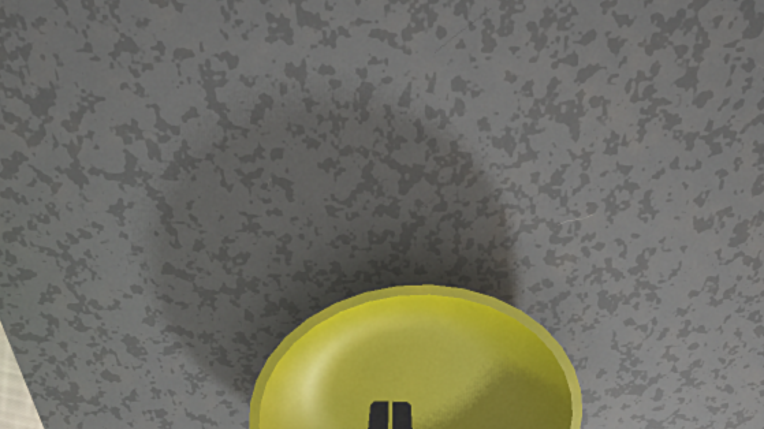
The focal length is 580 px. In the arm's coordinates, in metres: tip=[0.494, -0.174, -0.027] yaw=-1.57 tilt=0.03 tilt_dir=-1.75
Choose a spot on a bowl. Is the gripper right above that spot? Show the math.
Bowl: at (455, 387)
Where the gripper would land: (385, 249)
Offset right in the image ≈ 0.023 m
Offset up in the image ≈ -0.048 m
Image right, in the arm's axes = (cos(yaw), sin(yaw)) = (cos(-1.57), sin(-1.57)) = (0.001, -1.000)
Image up, in the arm's axes = (-sin(yaw), cos(yaw)) = (1.000, 0.001)
Move = offset right * image right + offset up * image up = 0.023 * (0.001, -1.000) + (-0.048) * (1.000, 0.001) = (-0.048, -0.023) m
New position = tip + move = (0.494, -0.174) + (-0.048, -0.023) = (0.446, -0.197) m
Length of the move = sqrt((-0.048)^2 + (-0.023)^2) = 0.053 m
Lined up (within 0.02 m)? 0.053 >= 0.02, so no
